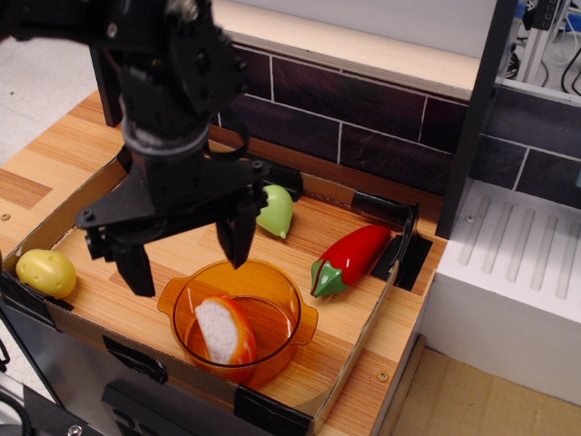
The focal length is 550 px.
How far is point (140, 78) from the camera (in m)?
0.223
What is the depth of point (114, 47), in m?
0.231
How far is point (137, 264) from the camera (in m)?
0.290
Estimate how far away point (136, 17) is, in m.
0.184
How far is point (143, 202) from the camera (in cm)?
28.0
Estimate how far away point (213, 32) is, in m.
0.216
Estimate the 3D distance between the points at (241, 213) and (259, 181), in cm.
2.0
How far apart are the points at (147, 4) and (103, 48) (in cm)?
5.1
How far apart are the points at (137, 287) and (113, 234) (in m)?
0.039
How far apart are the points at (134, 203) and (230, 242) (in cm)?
6.8
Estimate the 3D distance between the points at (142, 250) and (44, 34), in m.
0.138
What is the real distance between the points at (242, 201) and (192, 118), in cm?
7.0
